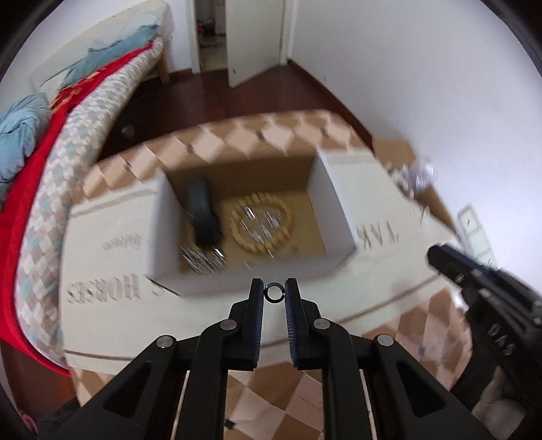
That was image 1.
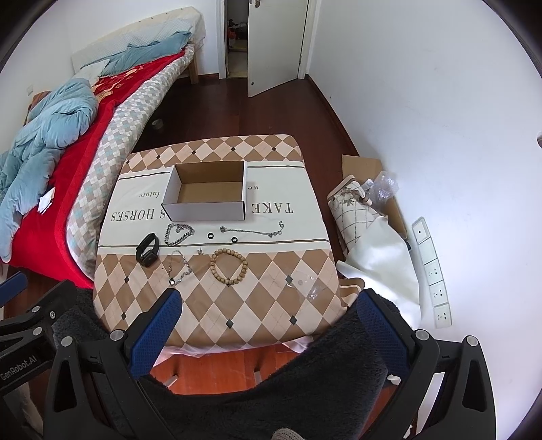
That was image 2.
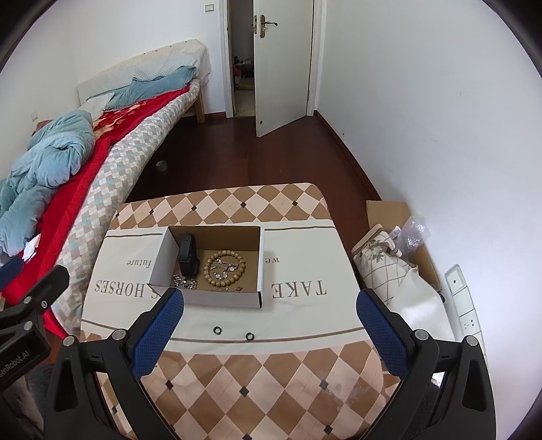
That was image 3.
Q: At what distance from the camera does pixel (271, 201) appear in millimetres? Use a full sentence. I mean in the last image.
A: The picture puts pixel (271, 201) at a depth of 492 mm.
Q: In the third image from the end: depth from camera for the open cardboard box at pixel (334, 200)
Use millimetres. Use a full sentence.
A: The distance from the camera to the open cardboard box at pixel (334, 200) is 197 mm.
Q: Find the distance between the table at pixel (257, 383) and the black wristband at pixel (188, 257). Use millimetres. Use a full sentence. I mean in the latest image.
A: The distance of the table at pixel (257, 383) from the black wristband at pixel (188, 257) is about 234 mm.
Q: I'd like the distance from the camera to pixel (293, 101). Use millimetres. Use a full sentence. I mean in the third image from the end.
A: The distance between the lens and pixel (293, 101) is 1214 mm.
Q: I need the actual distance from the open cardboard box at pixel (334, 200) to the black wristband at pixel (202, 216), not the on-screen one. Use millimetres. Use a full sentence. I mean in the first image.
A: The straight-line distance between the open cardboard box at pixel (334, 200) and the black wristband at pixel (202, 216) is 130 mm.
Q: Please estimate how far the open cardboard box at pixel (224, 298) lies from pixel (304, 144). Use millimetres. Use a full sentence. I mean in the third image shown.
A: distance from the open cardboard box at pixel (224, 298) to pixel (304, 144) is roughly 1545 mm
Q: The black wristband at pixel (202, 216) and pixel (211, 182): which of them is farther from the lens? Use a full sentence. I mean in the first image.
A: Between the black wristband at pixel (202, 216) and pixel (211, 182), the one lying at greater depth is pixel (211, 182).
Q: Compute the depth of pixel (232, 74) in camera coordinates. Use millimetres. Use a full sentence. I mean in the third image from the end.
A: Pixel (232, 74) has a depth from the camera of 1186 mm.
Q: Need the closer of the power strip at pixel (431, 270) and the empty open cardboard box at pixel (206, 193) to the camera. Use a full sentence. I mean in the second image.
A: Of the power strip at pixel (431, 270) and the empty open cardboard box at pixel (206, 193), nearest the camera position is the empty open cardboard box.
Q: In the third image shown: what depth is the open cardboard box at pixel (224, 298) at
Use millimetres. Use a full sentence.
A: The open cardboard box at pixel (224, 298) is at a depth of 296 mm.
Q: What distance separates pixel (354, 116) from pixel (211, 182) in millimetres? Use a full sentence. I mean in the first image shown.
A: The real-world distance between pixel (354, 116) and pixel (211, 182) is approximately 1176 mm.
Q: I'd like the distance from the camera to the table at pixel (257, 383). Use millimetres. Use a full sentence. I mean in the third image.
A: The picture puts the table at pixel (257, 383) at a depth of 251 mm.
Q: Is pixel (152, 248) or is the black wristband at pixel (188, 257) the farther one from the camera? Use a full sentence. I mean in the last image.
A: Of pixel (152, 248) and the black wristband at pixel (188, 257), the one sitting further away is pixel (152, 248).
